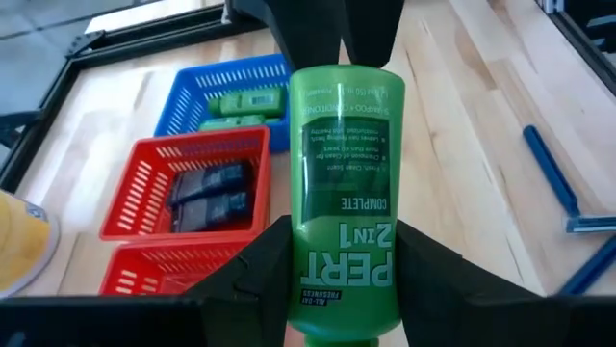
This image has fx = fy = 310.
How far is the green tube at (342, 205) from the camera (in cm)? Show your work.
Physical size ≈ 3.1 cm
Opposite edges: (292, 205), (397, 206)
Size in the image = √((397 - 292)² + (206 - 205)²) = 105 px
Distance = focal length · physical size / size in the image = 310 · 3.1 / 105 = 9.2 cm
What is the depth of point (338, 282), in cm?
8.3
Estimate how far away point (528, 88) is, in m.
0.338
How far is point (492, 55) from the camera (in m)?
0.374
